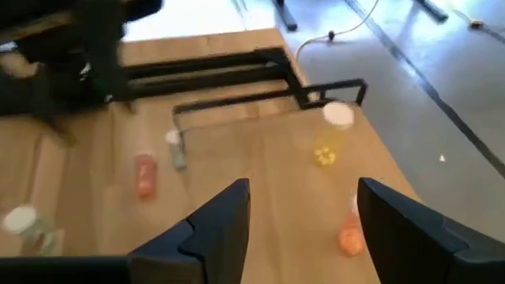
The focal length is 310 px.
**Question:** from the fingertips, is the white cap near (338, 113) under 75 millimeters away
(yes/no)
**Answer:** No.

